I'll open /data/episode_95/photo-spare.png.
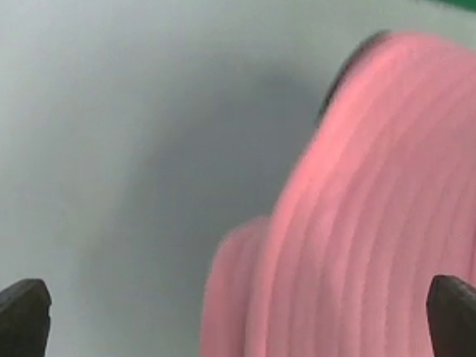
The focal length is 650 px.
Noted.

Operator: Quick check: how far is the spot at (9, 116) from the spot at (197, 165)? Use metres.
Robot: ~0.101m
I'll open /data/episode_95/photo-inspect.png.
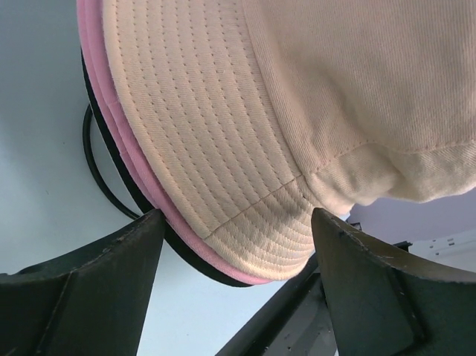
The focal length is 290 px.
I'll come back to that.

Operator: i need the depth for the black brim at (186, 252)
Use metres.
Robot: ~0.147m
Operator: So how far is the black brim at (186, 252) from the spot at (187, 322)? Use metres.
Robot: ~0.138m
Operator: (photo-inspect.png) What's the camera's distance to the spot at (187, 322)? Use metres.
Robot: ~0.251m
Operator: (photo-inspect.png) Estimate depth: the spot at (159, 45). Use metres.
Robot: ~0.122m
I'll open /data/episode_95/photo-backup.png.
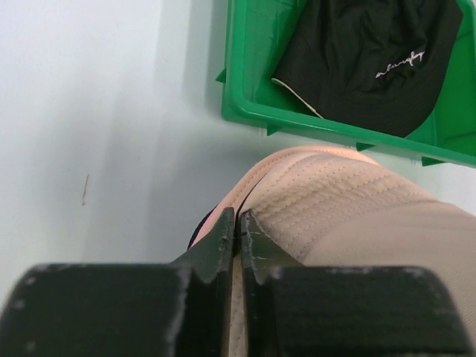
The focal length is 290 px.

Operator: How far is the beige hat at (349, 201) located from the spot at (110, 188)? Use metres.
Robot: ~0.185m
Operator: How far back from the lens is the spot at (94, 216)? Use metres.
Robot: ~0.229m
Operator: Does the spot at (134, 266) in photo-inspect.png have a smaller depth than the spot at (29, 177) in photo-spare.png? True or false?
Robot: True
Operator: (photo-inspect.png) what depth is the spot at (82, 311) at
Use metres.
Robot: ~0.072m
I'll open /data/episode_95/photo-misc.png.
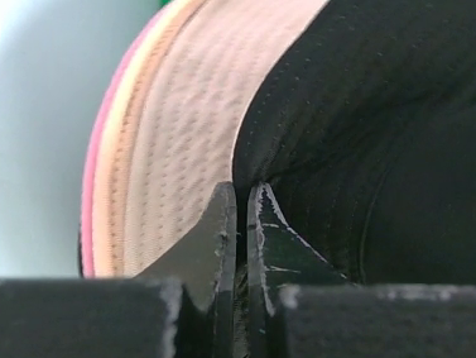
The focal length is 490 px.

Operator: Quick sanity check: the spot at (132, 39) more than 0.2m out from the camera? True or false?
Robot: True
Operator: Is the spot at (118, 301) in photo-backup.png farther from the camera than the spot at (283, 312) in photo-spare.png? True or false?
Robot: False
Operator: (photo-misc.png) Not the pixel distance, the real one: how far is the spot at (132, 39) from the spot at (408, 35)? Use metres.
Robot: ~0.192m
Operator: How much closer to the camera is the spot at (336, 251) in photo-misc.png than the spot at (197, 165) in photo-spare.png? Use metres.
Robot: 0.202m
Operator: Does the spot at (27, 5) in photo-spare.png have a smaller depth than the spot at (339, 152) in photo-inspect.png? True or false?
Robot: False
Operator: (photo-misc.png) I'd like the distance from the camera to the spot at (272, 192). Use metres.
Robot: ~0.140m
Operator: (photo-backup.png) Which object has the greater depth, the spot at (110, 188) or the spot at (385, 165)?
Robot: The spot at (385, 165)
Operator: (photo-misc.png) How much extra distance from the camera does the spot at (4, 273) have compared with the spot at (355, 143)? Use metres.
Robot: ~0.070m
